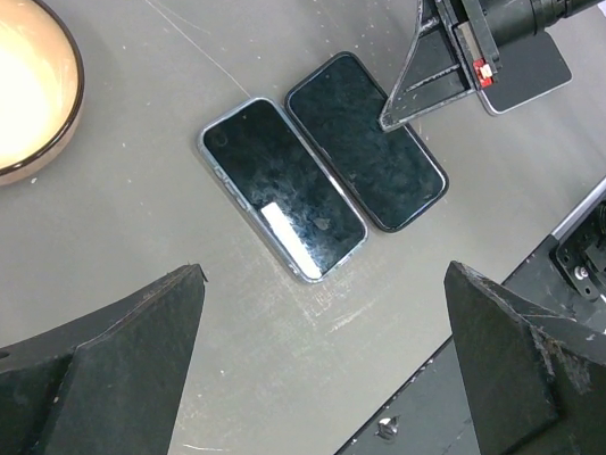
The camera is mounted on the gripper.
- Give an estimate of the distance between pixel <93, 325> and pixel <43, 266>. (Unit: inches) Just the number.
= 9.4
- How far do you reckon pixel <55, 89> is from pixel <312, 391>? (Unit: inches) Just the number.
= 10.9
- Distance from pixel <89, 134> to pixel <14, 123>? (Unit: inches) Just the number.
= 1.8
